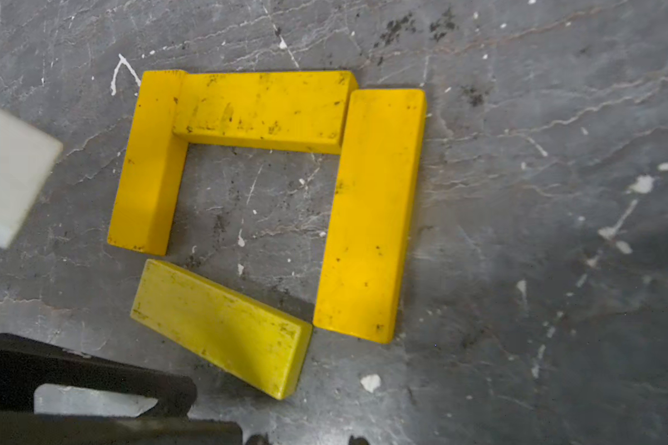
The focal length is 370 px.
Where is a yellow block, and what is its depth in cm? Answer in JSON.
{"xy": [358, 293], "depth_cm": 13.8}
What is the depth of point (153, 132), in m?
0.189
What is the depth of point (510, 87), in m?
0.140
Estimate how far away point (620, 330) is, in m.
0.118
